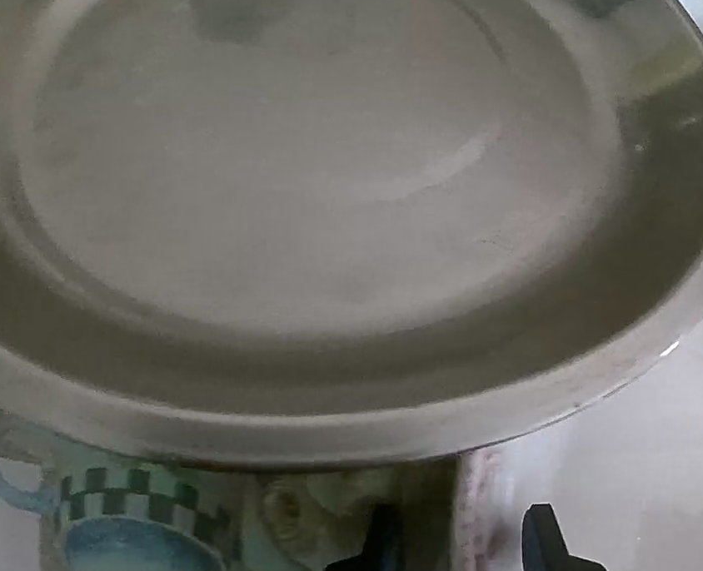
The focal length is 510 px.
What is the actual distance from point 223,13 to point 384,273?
0.101m

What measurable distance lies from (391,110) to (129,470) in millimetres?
116

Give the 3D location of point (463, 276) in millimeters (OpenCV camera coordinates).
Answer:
(26, -2, 116)

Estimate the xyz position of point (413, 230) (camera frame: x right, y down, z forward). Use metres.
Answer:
(0.015, -0.013, 0.122)

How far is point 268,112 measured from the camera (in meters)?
0.131

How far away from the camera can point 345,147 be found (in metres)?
0.130

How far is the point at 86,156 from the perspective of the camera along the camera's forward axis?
0.388ft

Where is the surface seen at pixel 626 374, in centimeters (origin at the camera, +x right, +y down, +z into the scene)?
(4.4, 1.3, 7.2)

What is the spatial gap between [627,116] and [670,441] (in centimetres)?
10.5

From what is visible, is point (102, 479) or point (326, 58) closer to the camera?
point (102, 479)

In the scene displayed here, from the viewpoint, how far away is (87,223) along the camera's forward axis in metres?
0.111

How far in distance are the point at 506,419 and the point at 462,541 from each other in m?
0.050

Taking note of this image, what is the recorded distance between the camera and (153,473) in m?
0.116

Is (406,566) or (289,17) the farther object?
(289,17)

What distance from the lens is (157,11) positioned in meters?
0.138

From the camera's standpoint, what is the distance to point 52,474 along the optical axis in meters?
0.112

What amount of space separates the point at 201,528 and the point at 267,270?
0.211 feet

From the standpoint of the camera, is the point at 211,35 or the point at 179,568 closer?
the point at 179,568

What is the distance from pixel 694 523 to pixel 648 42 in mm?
160

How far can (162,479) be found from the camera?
0.116m

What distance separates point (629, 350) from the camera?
7.1cm
